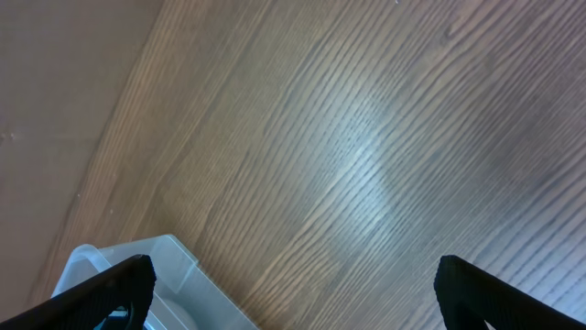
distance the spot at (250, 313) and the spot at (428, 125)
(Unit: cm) about 34.5 cm
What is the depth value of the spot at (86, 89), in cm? about 45.4 cm
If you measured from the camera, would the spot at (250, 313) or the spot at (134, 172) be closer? the spot at (250, 313)
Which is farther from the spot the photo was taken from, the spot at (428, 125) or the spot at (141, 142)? the spot at (141, 142)
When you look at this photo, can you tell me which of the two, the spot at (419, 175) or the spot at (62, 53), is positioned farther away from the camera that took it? the spot at (62, 53)
